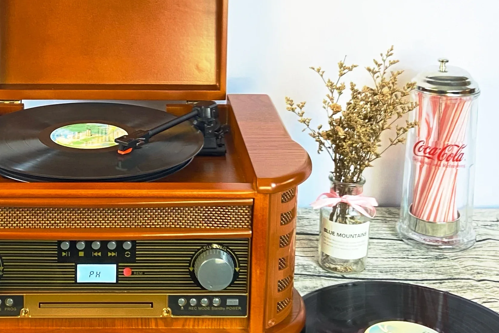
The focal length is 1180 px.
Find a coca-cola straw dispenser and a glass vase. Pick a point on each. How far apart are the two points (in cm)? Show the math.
Coca-cola straw dispenser: pixel (440, 161), depth ≈ 158.8 cm
Glass vase: pixel (343, 232), depth ≈ 150.3 cm
Gap across the image ≈ 16.9 cm
Depth gap = 158.8 - 150.3 = 8.5 cm
Total distance = √(gap across the image² + depth gap²) = √(16.9² + 8.5²) = 18.9 cm
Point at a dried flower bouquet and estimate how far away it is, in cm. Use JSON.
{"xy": [360, 119], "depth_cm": 149.6}
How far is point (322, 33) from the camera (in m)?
1.675
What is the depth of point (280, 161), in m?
1.367
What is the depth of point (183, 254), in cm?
133.5
